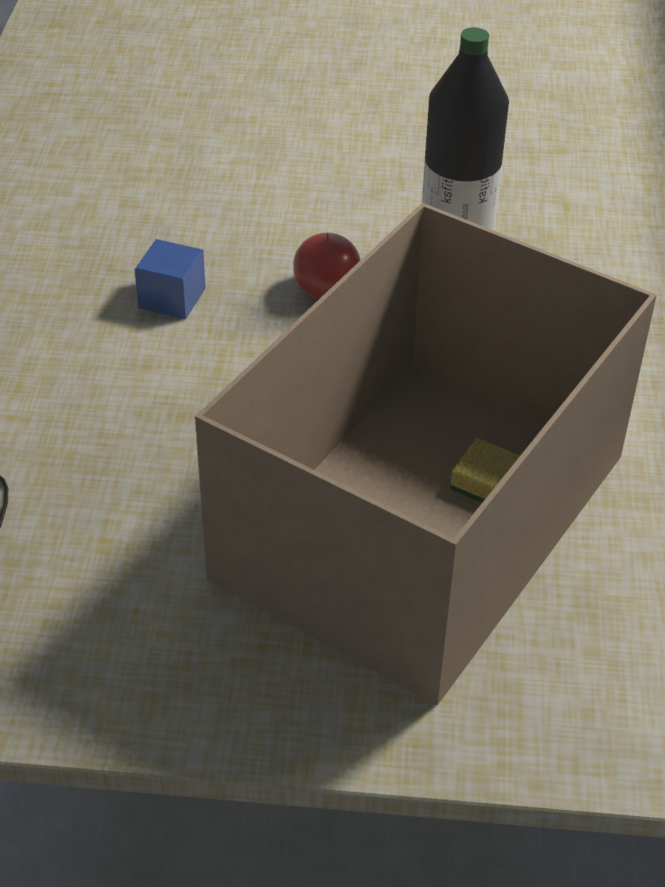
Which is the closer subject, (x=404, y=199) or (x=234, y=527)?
(x=234, y=527)

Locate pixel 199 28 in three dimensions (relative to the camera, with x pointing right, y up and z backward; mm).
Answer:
(-197, 615, -2157)

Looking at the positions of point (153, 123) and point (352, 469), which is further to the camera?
point (153, 123)

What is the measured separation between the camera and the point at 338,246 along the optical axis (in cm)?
167.0

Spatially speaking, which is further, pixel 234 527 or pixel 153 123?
pixel 153 123

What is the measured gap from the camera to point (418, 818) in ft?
6.990

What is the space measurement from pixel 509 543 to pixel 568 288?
28.8 cm

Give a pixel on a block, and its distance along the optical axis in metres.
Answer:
(170, 278), 1.648 metres

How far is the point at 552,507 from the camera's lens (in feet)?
4.512

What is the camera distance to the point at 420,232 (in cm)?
149.7

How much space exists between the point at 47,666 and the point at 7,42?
44.53 inches

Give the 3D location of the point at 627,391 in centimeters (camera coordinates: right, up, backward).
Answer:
(29.2, 5.2, -144.0)

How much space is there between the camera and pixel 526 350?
4.975 feet

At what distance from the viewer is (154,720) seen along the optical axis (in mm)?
1296

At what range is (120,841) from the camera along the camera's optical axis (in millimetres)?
2097

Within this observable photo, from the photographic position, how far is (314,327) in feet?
4.513

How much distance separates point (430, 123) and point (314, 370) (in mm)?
361

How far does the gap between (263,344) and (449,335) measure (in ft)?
0.733
